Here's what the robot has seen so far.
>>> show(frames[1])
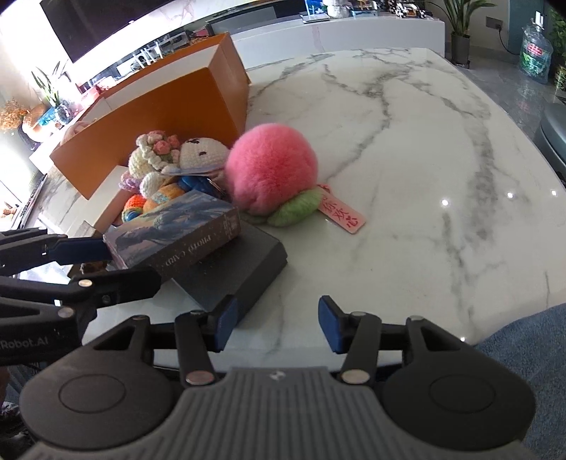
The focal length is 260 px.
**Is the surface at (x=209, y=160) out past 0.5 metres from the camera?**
No

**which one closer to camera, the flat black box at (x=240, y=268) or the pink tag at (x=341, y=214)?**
The flat black box

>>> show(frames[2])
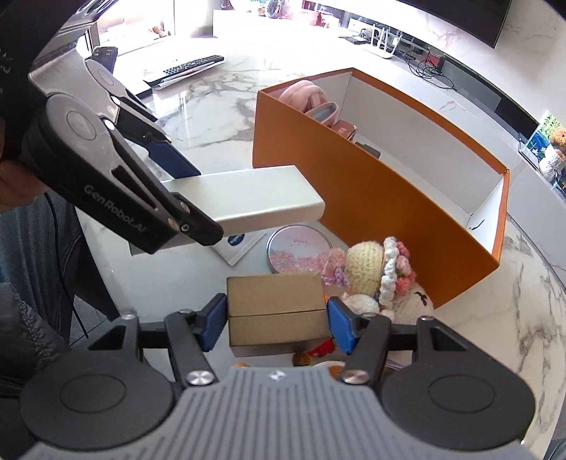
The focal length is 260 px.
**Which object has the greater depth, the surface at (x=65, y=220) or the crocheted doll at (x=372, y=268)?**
The surface at (x=65, y=220)

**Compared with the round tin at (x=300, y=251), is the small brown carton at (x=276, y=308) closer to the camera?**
Yes

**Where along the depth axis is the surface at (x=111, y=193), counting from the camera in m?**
0.084 metres

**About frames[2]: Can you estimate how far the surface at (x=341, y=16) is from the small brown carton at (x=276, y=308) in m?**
2.054 metres

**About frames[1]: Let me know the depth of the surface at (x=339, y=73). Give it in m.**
0.393 metres

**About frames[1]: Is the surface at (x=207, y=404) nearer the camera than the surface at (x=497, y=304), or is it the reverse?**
The surface at (x=207, y=404)

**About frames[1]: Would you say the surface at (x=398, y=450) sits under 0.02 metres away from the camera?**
No

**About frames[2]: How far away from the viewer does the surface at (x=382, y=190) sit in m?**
0.220 metres

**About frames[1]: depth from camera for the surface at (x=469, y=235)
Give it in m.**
0.188 metres

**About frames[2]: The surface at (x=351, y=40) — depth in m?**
1.239 metres

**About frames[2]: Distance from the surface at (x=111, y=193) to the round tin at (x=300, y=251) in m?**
0.211 metres

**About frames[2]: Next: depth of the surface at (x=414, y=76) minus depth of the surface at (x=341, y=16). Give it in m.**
-0.259 metres

